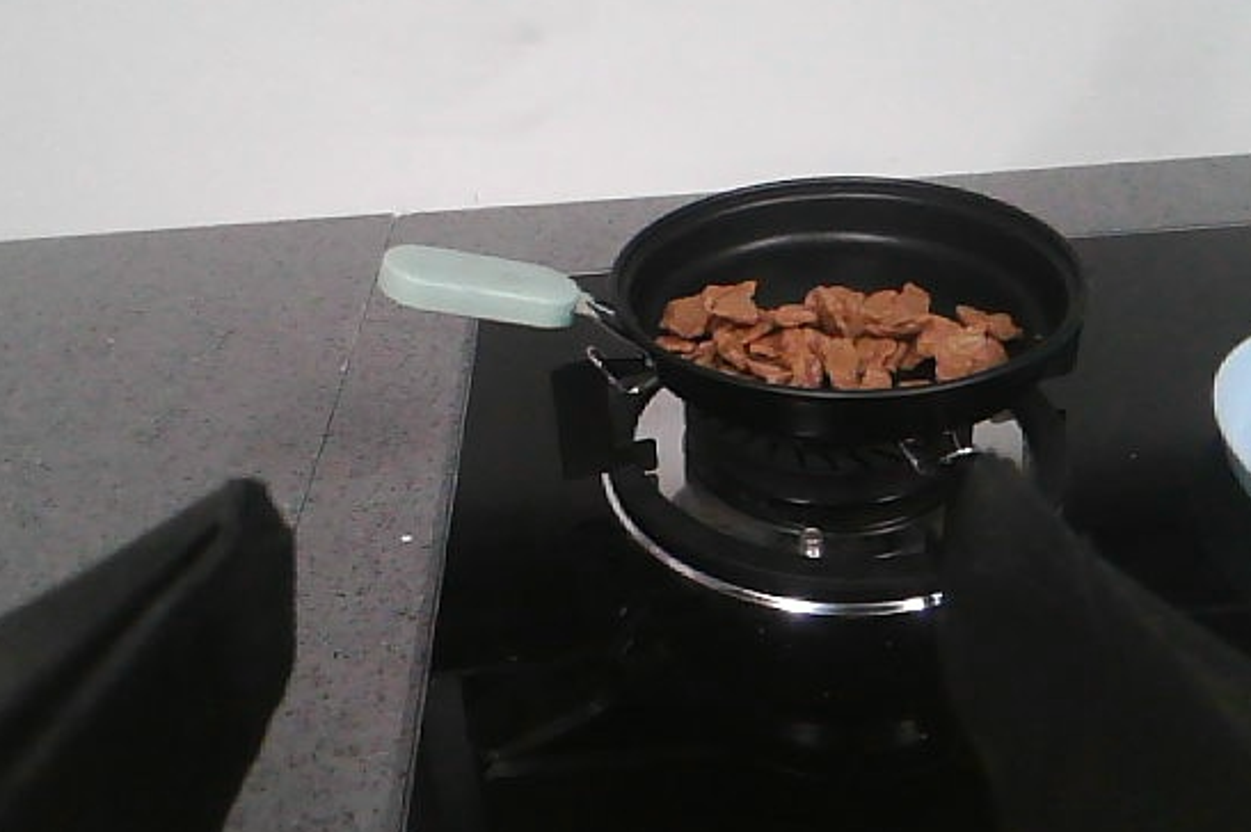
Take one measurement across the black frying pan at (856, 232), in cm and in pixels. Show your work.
Physical size ~ 20.2 cm
Opposite edges: (451, 310), (1080, 310)
Apparent size = 1080 - 451 = 629 px
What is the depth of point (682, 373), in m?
0.356
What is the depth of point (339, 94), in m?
0.649
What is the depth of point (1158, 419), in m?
0.457
